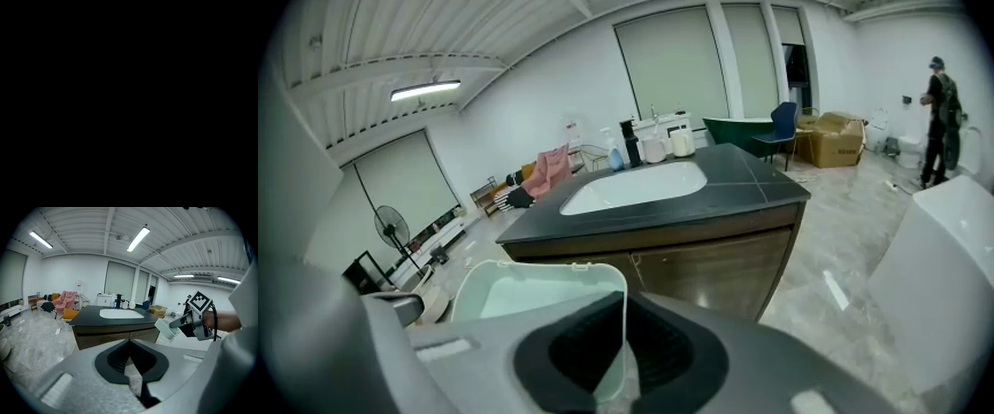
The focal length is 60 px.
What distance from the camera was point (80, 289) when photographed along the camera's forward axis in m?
2.266

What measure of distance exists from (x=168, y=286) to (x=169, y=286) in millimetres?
125

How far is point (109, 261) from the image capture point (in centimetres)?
261.6

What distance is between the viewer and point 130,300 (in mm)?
3671

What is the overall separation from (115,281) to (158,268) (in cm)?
279.4

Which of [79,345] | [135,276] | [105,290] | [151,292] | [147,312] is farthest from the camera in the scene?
[151,292]

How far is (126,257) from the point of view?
254.1 centimetres

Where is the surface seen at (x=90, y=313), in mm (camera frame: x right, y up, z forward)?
(-323, -28, 464)

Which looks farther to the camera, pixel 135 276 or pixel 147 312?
pixel 135 276

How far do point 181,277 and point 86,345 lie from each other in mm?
5549

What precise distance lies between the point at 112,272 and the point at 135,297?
1.939 metres

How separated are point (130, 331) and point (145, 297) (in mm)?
3756

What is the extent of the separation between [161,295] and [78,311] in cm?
500.2

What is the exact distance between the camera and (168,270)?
9.696 feet

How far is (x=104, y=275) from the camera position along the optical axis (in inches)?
104.10

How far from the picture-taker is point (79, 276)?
2158 mm

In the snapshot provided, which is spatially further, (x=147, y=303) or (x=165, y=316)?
(x=165, y=316)

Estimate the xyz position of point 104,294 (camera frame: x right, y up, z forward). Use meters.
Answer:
(-1.184, 0.787, 2.819)

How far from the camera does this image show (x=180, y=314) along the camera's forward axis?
320.6 cm

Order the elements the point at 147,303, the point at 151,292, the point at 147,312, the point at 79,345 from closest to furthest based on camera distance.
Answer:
the point at 79,345
the point at 147,312
the point at 147,303
the point at 151,292

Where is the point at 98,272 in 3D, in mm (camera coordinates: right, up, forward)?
(-1458, 1812, 2496)

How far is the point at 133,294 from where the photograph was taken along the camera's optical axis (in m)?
3.536

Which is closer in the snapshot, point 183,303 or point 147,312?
point 147,312
